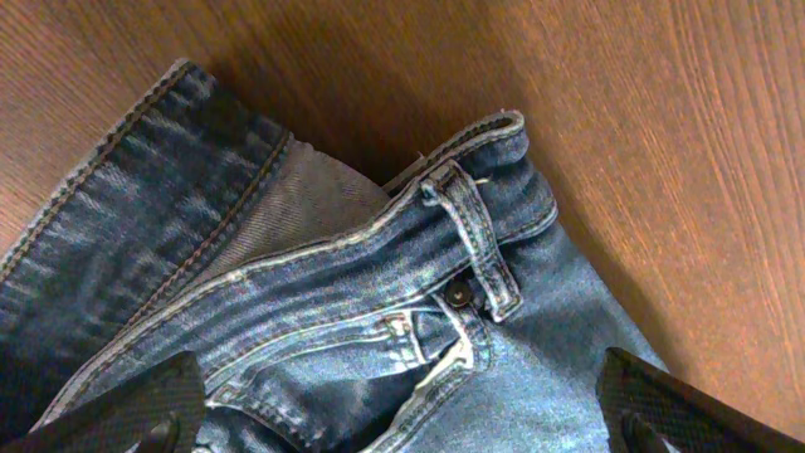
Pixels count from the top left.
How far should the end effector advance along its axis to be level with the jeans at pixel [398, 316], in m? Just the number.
0.044
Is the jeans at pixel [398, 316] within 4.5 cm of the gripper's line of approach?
yes
